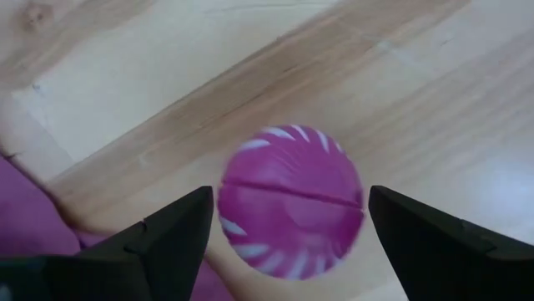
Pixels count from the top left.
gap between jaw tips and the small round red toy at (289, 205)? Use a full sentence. The gap between the jaw tips and the small round red toy at (289, 205) is about 2.5cm.
